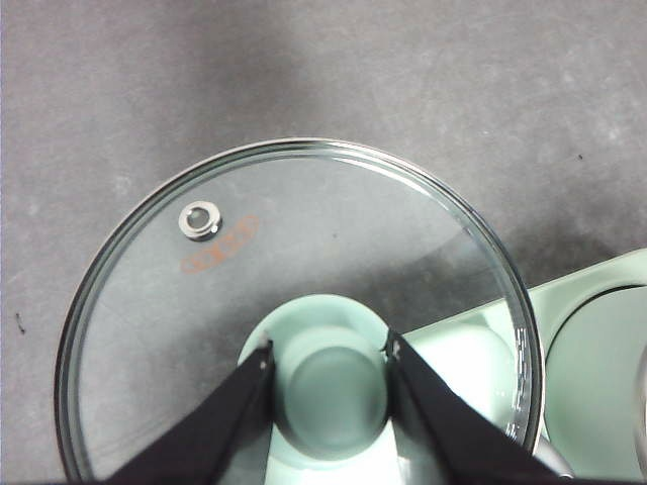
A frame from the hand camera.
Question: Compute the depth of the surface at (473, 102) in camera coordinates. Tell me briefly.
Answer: It's 39.2 cm away.

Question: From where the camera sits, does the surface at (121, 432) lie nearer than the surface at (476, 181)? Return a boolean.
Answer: True

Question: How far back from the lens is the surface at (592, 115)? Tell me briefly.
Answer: Around 40.0 cm.

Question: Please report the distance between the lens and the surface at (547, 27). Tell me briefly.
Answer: 41.3 cm or so.

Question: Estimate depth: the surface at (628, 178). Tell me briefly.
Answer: Roughly 39.4 cm from the viewpoint.

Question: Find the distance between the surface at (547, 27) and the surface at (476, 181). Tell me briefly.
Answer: The distance is about 16.4 cm.

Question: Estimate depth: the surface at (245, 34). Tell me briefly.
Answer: It's about 38.1 cm away.

